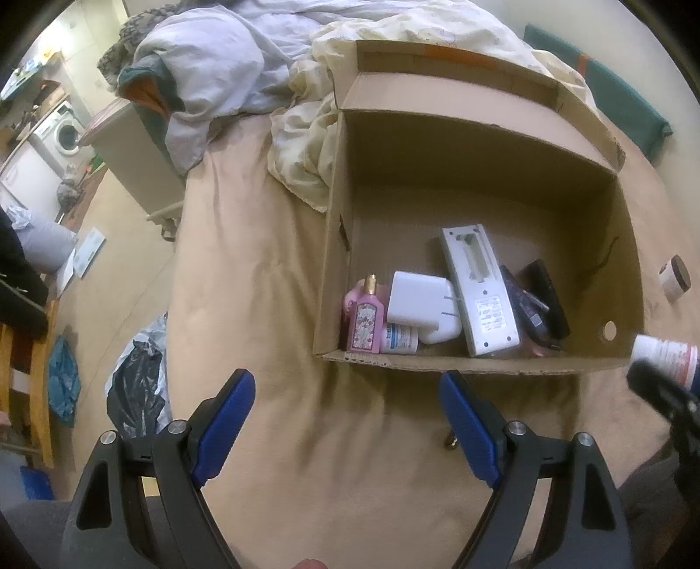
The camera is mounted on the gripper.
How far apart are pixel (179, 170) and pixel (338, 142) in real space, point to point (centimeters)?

37 centimeters

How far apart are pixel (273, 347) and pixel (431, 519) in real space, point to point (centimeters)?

21 centimeters

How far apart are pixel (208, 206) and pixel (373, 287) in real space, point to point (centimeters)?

26 centimeters

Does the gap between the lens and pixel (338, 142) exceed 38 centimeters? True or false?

False

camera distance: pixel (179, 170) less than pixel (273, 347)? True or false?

False

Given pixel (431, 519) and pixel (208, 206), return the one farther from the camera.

Pixel (208, 206)

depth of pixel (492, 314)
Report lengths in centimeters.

21 centimeters

